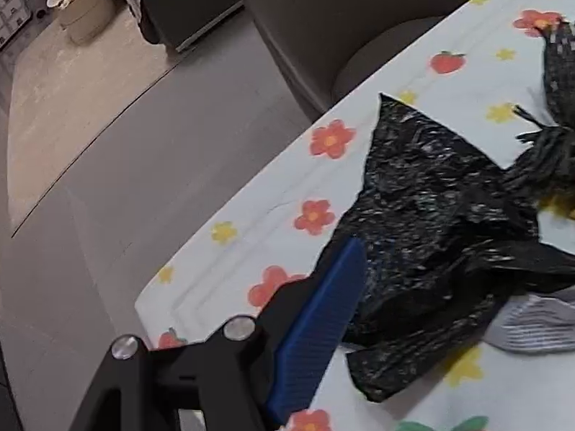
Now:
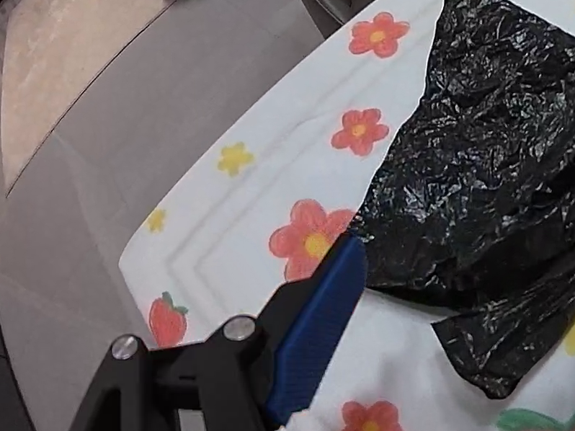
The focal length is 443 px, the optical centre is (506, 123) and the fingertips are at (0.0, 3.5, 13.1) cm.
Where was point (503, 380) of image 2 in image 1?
[380, 392]
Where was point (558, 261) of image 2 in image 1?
[434, 317]
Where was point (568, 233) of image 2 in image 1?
[435, 299]
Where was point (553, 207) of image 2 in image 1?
[424, 280]
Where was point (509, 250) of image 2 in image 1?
[396, 308]
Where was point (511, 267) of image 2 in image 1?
[396, 320]
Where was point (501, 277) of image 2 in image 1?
[390, 326]
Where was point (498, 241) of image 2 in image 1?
[384, 301]
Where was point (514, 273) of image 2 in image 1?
[398, 324]
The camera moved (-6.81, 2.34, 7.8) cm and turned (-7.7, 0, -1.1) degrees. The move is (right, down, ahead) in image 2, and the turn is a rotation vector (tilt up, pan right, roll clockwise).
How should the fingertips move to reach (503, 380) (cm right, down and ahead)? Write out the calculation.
In image 1: (380, 392)
Lens distortion: too large to triangulate
Depth by eye: about 13.8 cm
Right of the camera: about -0.1 cm
Down from the camera: about 9.1 cm
From the fingertips = (right, down, depth) - fingertips = (-0.1, 9.1, 13.8) - (0.0, 3.5, 13.1) = (-0.1, 5.6, 0.7) cm
Between the fingers? no
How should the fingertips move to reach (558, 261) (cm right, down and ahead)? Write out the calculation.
In image 1: (434, 317)
Lens distortion: too large to triangulate
Depth by eye: about 17.7 cm
Right of the camera: about 2.2 cm
Down from the camera: about 5.7 cm
From the fingertips = (right, down, depth) - fingertips = (2.2, 5.7, 17.7) - (0.0, 3.5, 13.1) = (2.2, 2.2, 4.6) cm
Between the fingers? no
